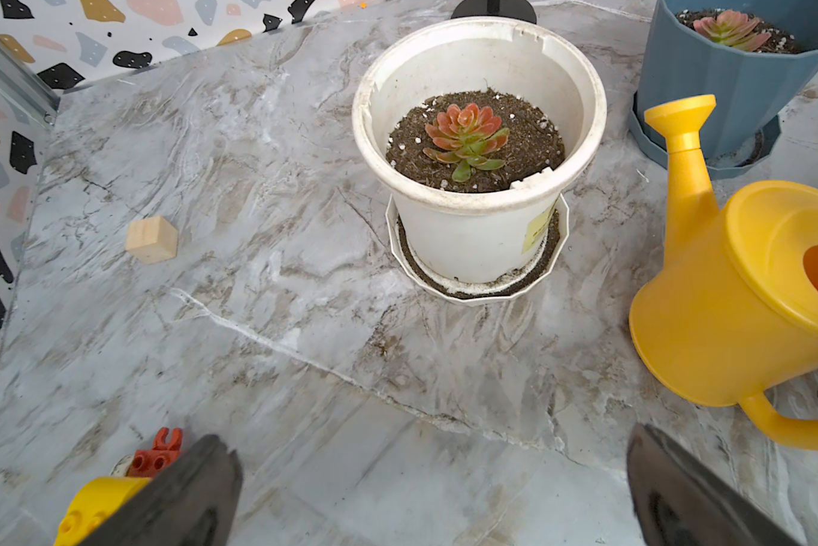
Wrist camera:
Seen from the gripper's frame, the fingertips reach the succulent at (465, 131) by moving 0.02m right, 0.01m up and 0.23m forward.
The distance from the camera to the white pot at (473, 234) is 0.27m.
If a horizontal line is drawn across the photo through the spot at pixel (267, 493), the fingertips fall above it.
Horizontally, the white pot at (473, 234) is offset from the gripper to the right.
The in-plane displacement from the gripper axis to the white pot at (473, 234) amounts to 0.03m right and 0.04m down.
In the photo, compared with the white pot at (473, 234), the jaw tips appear lower.
